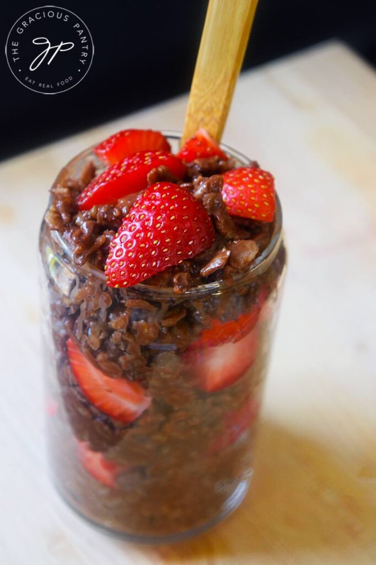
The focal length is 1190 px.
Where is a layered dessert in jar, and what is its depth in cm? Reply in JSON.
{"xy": [159, 330], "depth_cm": 34.2}
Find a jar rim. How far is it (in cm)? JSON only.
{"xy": [197, 289], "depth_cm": 33.8}
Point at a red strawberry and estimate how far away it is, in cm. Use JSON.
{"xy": [158, 234], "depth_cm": 33.8}
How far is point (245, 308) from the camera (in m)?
0.35
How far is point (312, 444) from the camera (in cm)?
44.4
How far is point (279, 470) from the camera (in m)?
0.44
